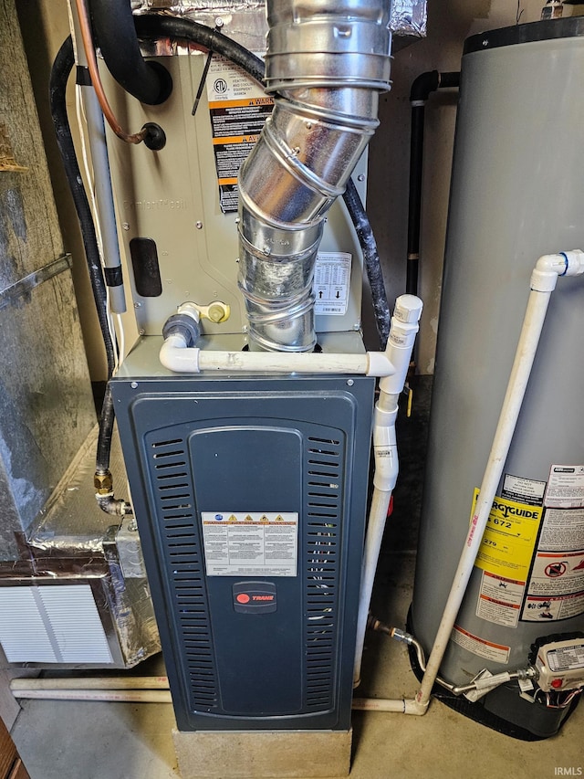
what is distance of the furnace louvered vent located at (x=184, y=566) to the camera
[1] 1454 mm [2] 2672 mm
1
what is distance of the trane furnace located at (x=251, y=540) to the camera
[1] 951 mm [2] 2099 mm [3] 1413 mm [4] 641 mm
3
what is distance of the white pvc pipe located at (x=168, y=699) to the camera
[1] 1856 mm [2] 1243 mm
1
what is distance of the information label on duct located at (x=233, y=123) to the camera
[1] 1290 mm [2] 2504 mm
1
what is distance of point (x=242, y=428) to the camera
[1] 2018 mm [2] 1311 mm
2
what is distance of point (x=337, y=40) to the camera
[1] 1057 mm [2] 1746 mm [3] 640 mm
1
